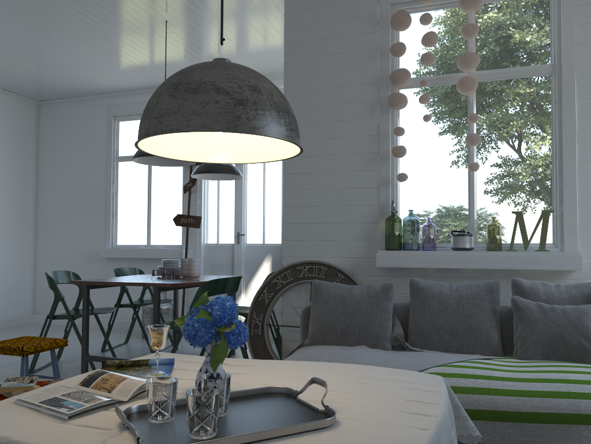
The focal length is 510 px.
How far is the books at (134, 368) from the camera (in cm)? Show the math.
Endpoints: (102, 368), (173, 365)
Physical span ≈ 29.4 cm
Apparent span = √((173 - 102)² + (368 - 365)²) = 71 px
Distance = focal length × physical span / apparent span = 510 × 29.4 / 71 = 211.2 cm
